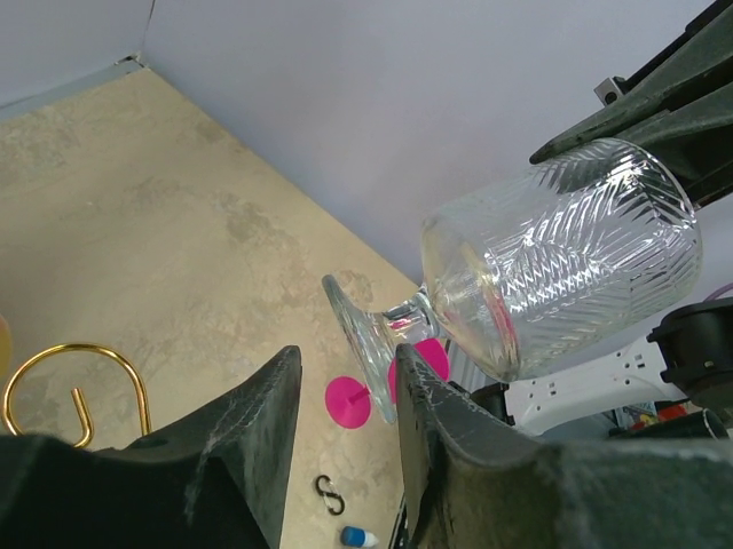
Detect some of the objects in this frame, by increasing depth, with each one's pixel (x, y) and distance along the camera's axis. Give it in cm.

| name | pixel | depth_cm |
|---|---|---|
| black S hook | [330, 491] | 54.9 |
| pink round object | [348, 403] | 62.8 |

